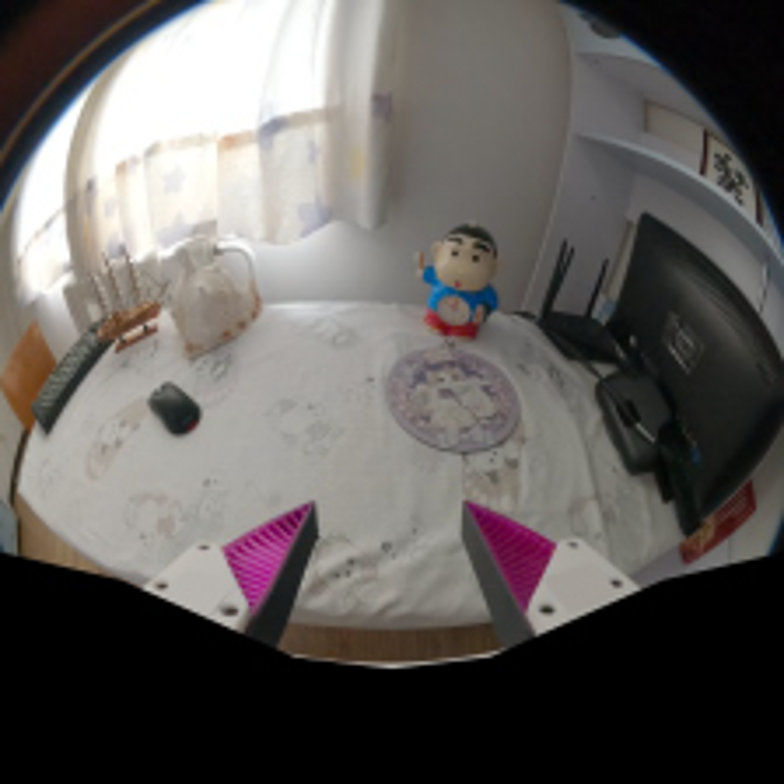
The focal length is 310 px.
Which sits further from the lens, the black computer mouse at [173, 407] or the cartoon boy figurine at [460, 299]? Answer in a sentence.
Comparing how far the cartoon boy figurine at [460, 299] and the black computer mouse at [173, 407] are from the camera, the farther is the cartoon boy figurine.
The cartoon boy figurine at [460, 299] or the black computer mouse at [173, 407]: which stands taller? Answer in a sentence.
Of the cartoon boy figurine at [460, 299] and the black computer mouse at [173, 407], the cartoon boy figurine is taller.
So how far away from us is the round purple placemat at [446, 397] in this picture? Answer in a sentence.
The image puts the round purple placemat at [446, 397] at a depth of 49.4 cm.
